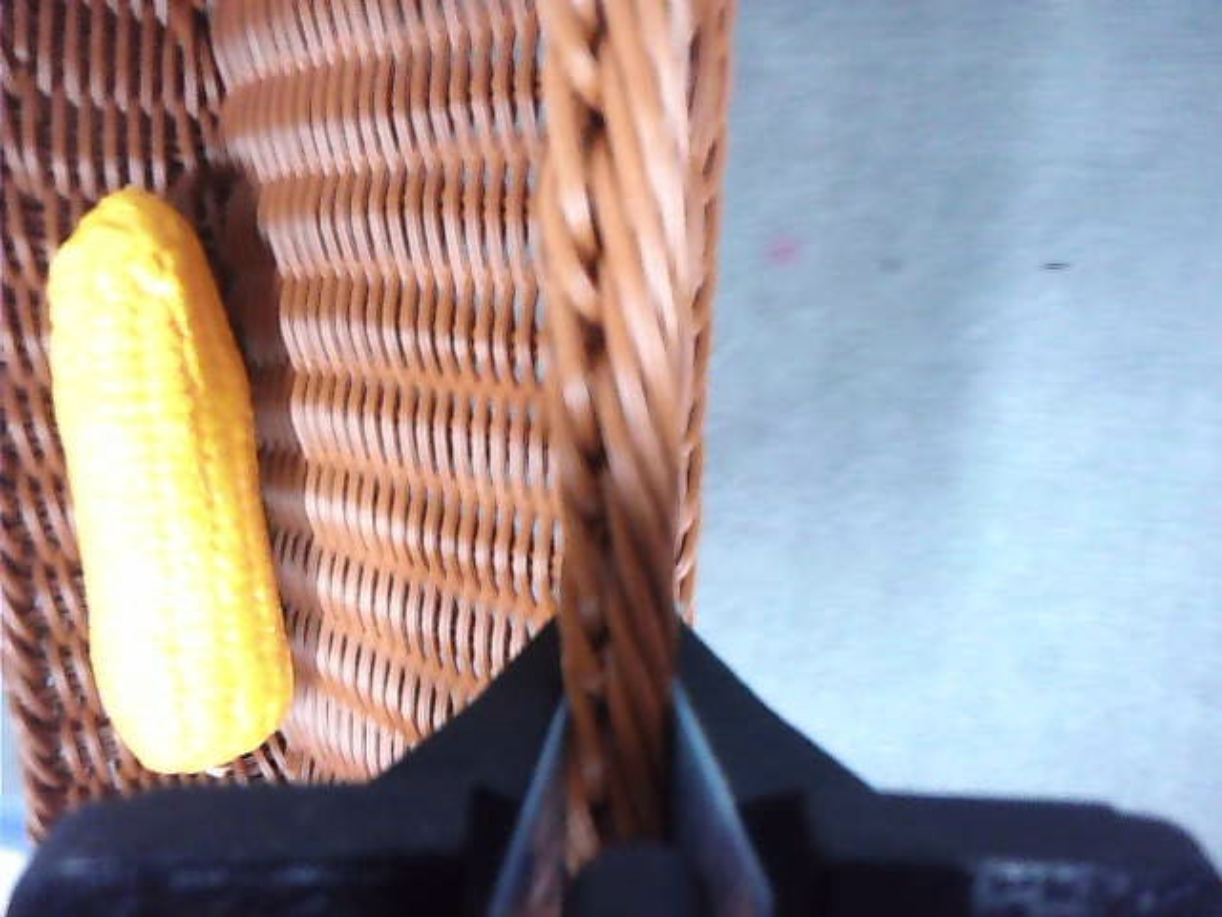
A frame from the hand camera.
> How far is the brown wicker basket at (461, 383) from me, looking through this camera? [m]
about 0.178 metres
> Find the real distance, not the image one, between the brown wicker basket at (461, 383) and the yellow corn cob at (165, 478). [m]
about 0.074 metres
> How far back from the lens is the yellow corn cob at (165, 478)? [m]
about 0.194 metres
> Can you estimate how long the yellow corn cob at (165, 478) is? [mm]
about 134 millimetres
